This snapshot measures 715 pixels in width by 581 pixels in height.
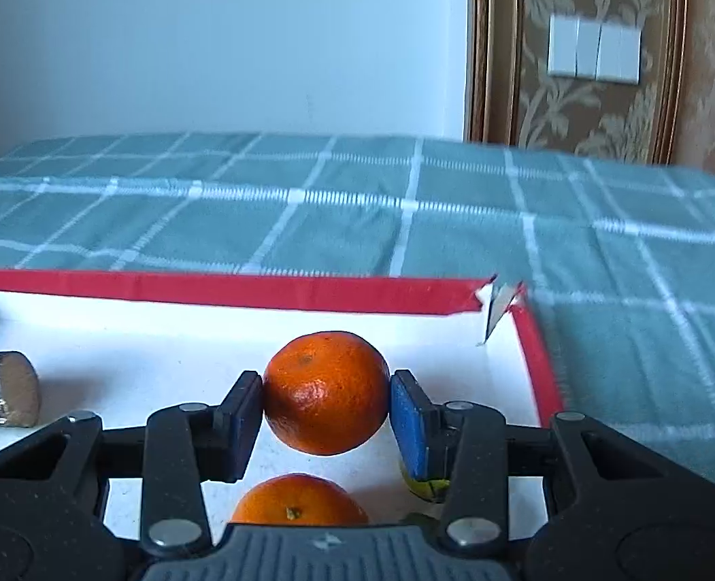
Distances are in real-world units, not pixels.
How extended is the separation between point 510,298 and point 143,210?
0.291m

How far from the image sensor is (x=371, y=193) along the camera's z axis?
39.5cm

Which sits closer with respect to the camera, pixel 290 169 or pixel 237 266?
pixel 237 266

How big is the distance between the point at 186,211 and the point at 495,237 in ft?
0.754

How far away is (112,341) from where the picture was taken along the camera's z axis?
23.4 centimetres

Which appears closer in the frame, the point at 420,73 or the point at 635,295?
the point at 635,295

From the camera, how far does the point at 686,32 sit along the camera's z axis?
63.3 centimetres

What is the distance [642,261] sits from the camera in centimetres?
31.1

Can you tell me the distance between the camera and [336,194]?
0.388m

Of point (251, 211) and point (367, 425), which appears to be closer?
point (367, 425)

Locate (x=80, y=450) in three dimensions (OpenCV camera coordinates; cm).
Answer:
(-4.6, 2.8, 7.3)

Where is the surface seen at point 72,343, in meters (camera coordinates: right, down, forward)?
(-0.145, 0.029, 0.231)

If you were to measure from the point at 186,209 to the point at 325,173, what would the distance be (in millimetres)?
125

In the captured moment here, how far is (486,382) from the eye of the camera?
0.220 metres

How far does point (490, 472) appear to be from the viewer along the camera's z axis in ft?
0.241

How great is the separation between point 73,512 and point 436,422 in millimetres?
71

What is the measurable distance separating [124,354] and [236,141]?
0.343 meters

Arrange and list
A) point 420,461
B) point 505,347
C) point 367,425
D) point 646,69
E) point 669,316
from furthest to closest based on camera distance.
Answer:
point 646,69 → point 669,316 → point 505,347 → point 367,425 → point 420,461

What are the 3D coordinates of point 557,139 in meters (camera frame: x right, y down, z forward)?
(0.312, -0.228, 0.721)

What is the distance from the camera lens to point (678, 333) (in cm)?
24.7

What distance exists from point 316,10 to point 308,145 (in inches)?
11.85

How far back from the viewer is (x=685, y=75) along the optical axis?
72.5 centimetres

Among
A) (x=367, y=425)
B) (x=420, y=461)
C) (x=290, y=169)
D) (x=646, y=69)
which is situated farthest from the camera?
(x=646, y=69)
